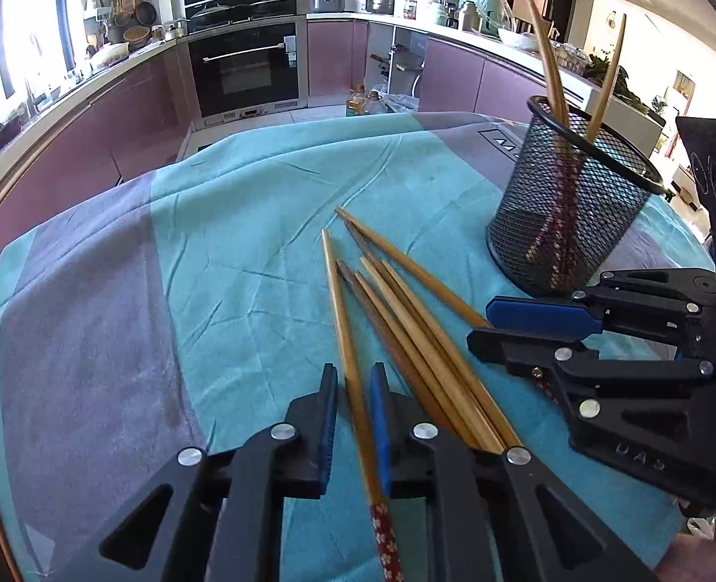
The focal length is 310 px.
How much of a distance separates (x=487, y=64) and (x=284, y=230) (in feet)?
3.365

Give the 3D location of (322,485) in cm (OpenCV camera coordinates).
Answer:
(-0.9, 4.8, 6.4)

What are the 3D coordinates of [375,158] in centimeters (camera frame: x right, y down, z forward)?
(1.4, -10.7, 23.0)

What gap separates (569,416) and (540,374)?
0.96 inches

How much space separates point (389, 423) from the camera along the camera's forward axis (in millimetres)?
83

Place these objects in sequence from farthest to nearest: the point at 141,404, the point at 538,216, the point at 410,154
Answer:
the point at 410,154, the point at 538,216, the point at 141,404

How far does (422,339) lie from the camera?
0.132 m

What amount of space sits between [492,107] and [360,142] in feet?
2.855

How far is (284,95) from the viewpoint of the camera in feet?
6.467

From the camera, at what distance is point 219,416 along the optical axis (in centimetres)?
11.4

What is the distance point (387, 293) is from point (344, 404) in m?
0.058

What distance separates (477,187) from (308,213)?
0.450ft

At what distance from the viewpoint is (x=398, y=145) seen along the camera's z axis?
245 millimetres

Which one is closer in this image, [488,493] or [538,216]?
[488,493]

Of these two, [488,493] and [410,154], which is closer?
[488,493]

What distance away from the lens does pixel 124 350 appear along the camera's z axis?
12.6 cm

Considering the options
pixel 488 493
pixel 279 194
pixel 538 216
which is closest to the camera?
pixel 488 493

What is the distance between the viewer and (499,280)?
16.7 centimetres

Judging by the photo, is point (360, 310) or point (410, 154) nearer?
point (360, 310)

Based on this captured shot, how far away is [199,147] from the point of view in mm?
1743

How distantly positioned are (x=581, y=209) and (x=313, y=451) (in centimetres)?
15.0

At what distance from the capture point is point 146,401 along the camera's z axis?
0.112m

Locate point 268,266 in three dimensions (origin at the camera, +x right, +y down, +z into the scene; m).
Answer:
(-0.050, -0.014, 0.164)
